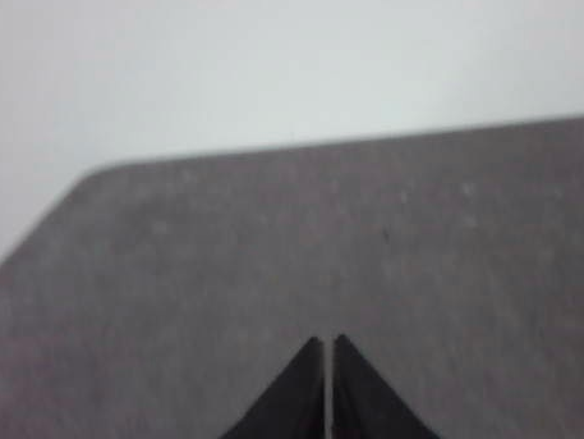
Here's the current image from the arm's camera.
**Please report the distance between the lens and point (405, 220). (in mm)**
Looks like 515 mm.

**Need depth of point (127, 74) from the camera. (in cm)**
It's 69.4 cm away.

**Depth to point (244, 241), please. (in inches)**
That's 20.3 in.

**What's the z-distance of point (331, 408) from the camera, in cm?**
Point (331, 408) sits about 32.0 cm away.

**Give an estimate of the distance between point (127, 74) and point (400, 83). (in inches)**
About 12.8 in, straight-line.

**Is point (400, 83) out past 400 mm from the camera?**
Yes

